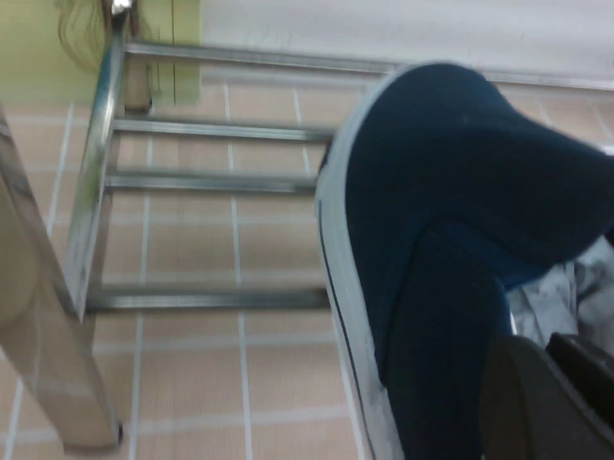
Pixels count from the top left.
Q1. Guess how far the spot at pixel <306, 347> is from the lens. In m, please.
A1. Approximately 0.283 m.

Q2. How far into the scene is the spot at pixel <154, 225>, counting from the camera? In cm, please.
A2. Approximately 32.0 cm.

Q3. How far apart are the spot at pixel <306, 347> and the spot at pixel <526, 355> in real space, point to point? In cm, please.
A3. Approximately 18.7 cm.

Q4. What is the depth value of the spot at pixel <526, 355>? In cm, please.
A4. Approximately 10.4 cm.

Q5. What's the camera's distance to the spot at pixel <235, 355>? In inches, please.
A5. Approximately 10.8 in.

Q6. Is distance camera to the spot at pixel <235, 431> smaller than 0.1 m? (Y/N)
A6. N.

